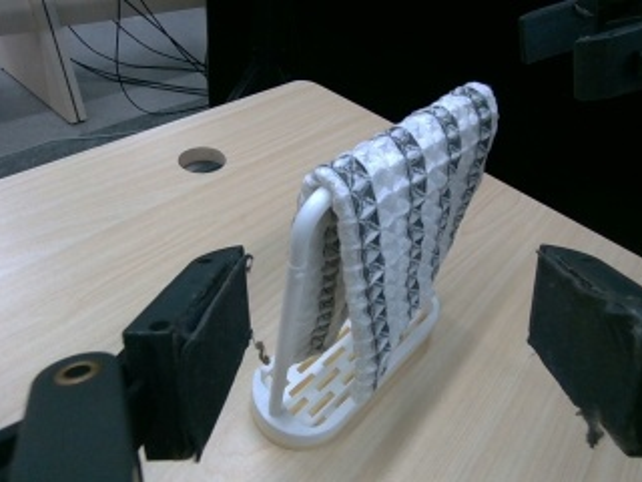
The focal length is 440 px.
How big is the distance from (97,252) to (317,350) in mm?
226

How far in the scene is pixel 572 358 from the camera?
0.081 metres

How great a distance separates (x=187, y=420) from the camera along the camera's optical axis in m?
0.065

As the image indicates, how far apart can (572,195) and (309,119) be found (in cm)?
76.2

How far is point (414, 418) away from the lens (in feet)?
0.963

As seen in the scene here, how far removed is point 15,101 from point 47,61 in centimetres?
26.1

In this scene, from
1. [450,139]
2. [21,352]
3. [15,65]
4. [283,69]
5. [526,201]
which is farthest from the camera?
[15,65]

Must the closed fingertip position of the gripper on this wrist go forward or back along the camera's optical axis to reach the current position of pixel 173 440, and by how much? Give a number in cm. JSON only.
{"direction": "back", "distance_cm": 4.7}

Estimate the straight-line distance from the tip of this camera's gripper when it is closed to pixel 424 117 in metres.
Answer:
0.104

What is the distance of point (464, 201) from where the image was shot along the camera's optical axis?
24.8 cm

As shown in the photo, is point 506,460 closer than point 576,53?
No

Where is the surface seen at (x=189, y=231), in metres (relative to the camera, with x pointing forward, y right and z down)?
(0.401, -0.116, -0.008)

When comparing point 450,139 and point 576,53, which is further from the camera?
point 450,139

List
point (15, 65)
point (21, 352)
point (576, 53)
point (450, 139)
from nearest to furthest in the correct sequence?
point (576, 53)
point (450, 139)
point (21, 352)
point (15, 65)

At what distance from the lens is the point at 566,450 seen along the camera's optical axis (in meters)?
0.285

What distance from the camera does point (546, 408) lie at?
30.7 cm

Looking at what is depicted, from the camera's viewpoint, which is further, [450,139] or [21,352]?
[21,352]

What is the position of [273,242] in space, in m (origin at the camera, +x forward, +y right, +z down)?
(0.403, -0.042, 0.001)

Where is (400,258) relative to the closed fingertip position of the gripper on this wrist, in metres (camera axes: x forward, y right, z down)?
(0.075, 0.015, 0.000)

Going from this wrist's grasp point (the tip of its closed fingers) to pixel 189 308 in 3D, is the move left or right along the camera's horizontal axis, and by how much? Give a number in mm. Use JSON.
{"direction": "left", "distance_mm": 38}

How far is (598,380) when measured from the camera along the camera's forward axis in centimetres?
7.3

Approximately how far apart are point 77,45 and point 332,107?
186.0 centimetres

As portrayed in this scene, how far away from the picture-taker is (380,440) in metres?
0.281

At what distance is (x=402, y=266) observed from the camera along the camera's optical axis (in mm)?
193

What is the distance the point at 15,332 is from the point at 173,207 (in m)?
0.159

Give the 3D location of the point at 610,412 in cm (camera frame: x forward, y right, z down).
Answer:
(7.0, 5.0, 2.9)

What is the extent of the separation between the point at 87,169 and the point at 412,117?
37.4cm
